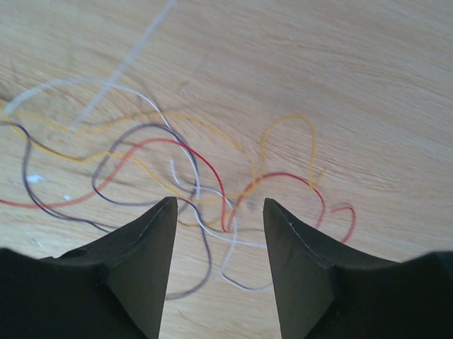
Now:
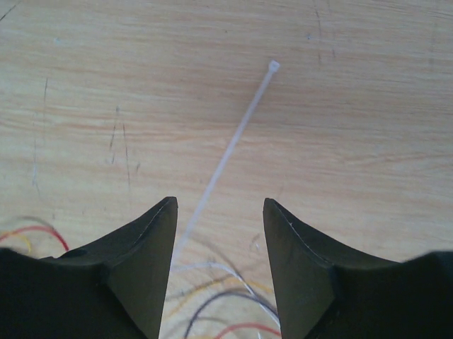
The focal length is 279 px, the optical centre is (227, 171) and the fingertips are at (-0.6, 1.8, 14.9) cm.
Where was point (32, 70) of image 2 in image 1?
out of view
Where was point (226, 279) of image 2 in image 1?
[152, 114]
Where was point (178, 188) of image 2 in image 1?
[123, 25]
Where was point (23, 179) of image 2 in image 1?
out of view
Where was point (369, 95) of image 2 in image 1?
out of view
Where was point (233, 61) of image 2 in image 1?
out of view
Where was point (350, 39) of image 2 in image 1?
out of view
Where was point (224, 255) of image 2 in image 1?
[153, 94]
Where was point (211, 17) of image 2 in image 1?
out of view
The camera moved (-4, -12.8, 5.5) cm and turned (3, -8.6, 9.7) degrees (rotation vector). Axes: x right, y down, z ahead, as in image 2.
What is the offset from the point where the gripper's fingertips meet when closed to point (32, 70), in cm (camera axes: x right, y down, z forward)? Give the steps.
Match in image 1: out of view, so can't triangulate
Depth ≈ 22.3 cm
Right of the camera ≈ -15.8 cm
Down from the camera ≈ -8.2 cm
From the fingertips = (right, down, depth) − fingertips = (-15.8, -8.2, 22.3) − (-0.6, 1.8, 14.9) = (-15.2, -10.0, 7.4) cm
Would the fingertips close on that exact spot? no
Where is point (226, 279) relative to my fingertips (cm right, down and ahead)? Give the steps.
Match in image 1: (152, 114)
Lens distortion: small
Without the rotation = (152, 114) rotated by (-3, 8.6, -9.7) degrees = (189, 140)
Shift in y = 140 − 279 = -139 px
Pixels from centre = 140 − 171 = -31 px
Depth = (focal length × move down − pixels from centre × move ahead) / shift = (279 × (-12.8) − (-31) × 5.5) / (-139) = (-3571.2 − (-170.5)) / (-139) = -3400.7 / (-139) = 24.5 cm
Right of the camera = (x − centre x) × depth / focal length = (226 − 227) × 24.5 / 279 = -0.1 cm
Down from the camera = (y − centre y) × depth / focal length = (279 − 171) × 24.5 / 279 = 9.5 cm
From the fingertips = (right, down, depth) − fingertips = (-0.1, 9.5, 24.5) − (-0.6, 1.8, 14.9) = (0.5, 7.7, 9.6) cm
Would the fingertips close on that exact spot? no
